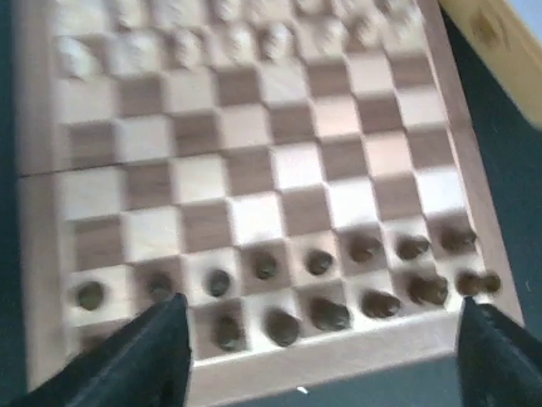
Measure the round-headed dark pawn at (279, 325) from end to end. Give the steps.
True size ≈ 2.2 cm
Endpoints: (267, 313), (295, 340)
Size in the image = sqrt((295 - 267)^2 + (340 - 313)^2) = 39 px
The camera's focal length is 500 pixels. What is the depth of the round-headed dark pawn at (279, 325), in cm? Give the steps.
Distance from the camera = focal length * true size / size in the image = 500 * 2.2 / 39 = 28.2 cm
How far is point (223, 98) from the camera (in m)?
0.32
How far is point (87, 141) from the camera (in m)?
0.29
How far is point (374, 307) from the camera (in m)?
0.29
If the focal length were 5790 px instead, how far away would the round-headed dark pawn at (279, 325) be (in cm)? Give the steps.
Distance from the camera = focal length * true size / size in the image = 5790 * 2.2 / 39 = 326.6 cm
